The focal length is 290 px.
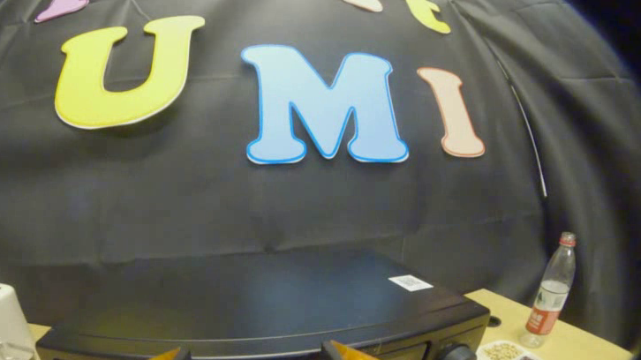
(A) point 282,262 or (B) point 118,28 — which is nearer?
(A) point 282,262

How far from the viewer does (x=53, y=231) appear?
34.1cm

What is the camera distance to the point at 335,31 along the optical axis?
65.7 centimetres

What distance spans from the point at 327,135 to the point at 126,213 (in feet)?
1.394

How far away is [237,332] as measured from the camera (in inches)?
6.01

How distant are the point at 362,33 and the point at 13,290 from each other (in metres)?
0.997

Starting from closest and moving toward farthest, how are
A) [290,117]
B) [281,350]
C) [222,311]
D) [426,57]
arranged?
[281,350] < [222,311] < [290,117] < [426,57]

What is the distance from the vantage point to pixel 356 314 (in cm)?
18.8

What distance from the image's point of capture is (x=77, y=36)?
0.413 meters

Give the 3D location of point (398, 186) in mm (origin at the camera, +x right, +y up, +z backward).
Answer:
(176, -12, -618)

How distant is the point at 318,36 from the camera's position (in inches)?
24.88

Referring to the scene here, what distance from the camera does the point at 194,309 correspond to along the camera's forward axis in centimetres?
18.2

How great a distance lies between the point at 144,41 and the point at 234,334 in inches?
26.35

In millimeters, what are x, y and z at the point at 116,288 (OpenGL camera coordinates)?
(-199, -120, -206)

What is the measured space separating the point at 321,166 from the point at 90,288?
0.536 meters

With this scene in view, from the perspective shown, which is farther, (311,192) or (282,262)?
(311,192)

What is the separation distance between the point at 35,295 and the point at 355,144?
78.0cm

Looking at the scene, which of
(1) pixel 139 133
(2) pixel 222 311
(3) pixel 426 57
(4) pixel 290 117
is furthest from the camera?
(3) pixel 426 57

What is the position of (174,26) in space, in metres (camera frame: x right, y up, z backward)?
(-0.300, 0.430, -0.510)

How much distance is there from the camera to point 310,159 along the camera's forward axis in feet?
1.818

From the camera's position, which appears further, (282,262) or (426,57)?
(426,57)

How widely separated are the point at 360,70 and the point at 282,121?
0.271 metres

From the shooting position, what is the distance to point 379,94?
2.130 feet
